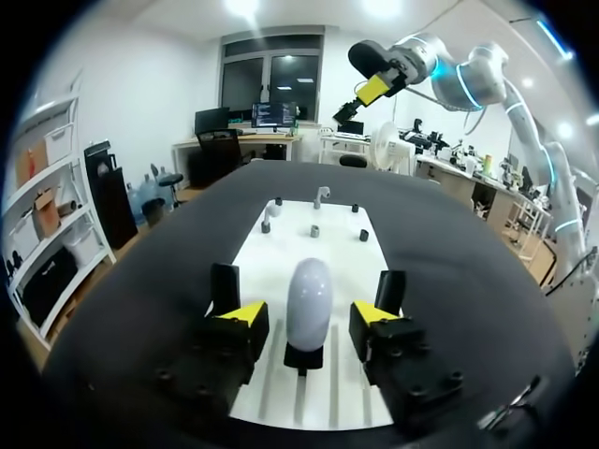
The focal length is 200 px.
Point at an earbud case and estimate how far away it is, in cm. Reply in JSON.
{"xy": [309, 295], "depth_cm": 8.9}
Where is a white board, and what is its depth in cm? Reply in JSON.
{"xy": [282, 238], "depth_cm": 22.7}
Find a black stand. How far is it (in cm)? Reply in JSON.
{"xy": [301, 357], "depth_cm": 8.9}
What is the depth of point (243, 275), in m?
0.171
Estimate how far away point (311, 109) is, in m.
2.505
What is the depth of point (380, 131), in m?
1.033
